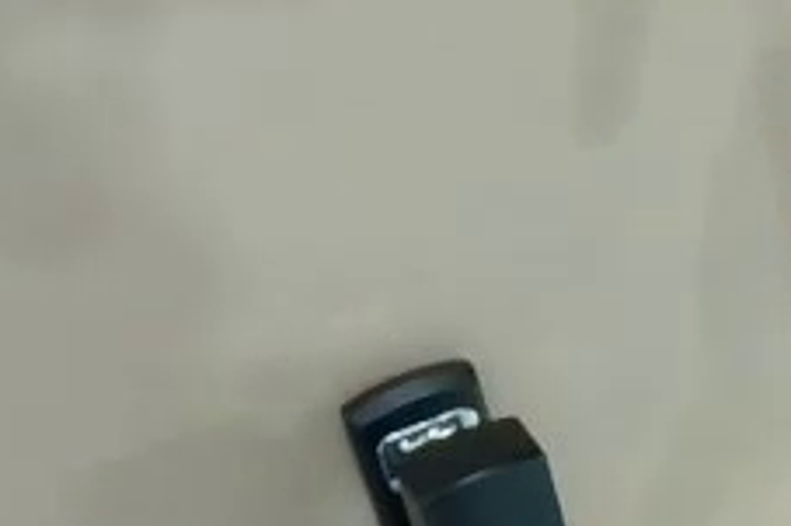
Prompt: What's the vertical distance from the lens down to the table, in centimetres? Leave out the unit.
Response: 28.3

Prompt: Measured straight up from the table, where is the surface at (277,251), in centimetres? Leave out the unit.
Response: 0.0

